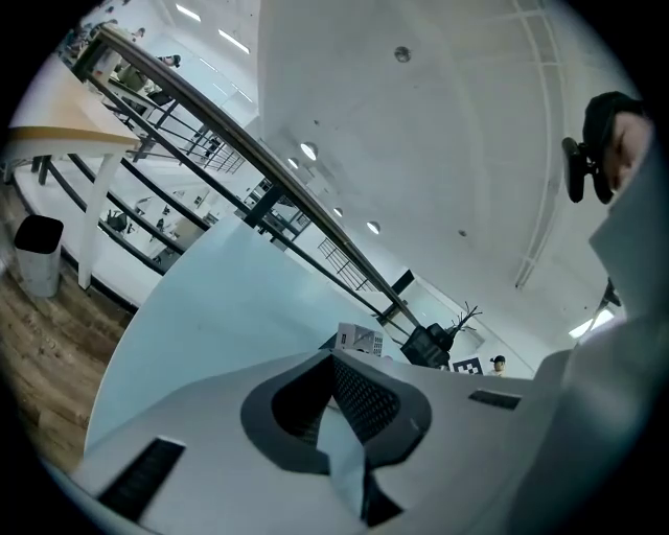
Question: From this vantage point, how far off is the dark railing located at (210, 145)? A rough figure will do.
Answer: 10 ft

Question: Find the distance between point (293, 157) and the camera. A rough figure will do.
Answer: 17 ft

Question: distance the pale blue bench located at (229, 302) and the dark railing located at (210, 145)
A rough figure will do.
Answer: 19 ft

Question: Am I right that point (216, 311) is closer to the camera than the pale blue bench located at (229, 302), or not? Yes or no?
Answer: Yes

Question: Range to point (438, 200)? A rough figure will do.
Answer: 10 ft

Question: Which of point (281, 342) and point (459, 180) is at the front, depth-wise?
Answer: Point (281, 342)

Question: How far does point (289, 141) lie from the point of view of this shot? A rough figure will do.
Answer: 15 ft

